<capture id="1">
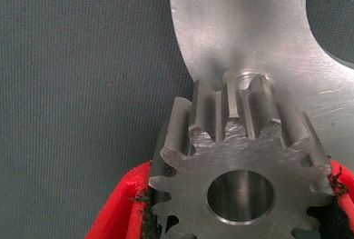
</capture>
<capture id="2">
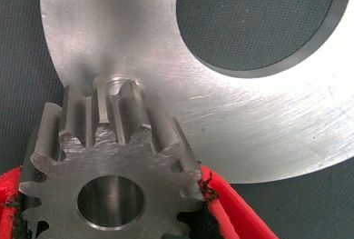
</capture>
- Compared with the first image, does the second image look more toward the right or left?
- right
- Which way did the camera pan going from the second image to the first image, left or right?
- left
